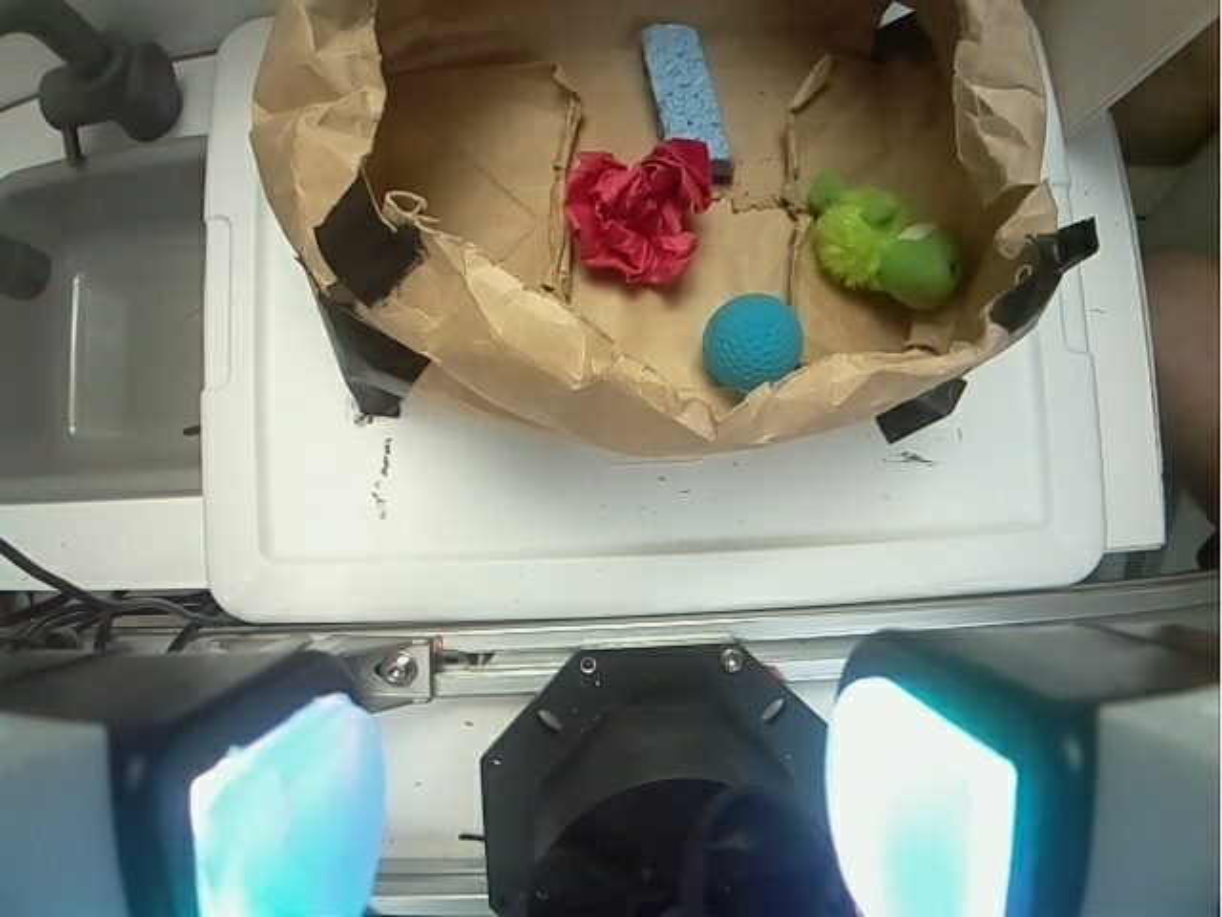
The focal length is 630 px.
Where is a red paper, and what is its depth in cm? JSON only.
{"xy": [625, 211], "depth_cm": 24.9}
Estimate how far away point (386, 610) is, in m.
0.269
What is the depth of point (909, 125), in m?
0.271
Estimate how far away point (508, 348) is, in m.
0.163
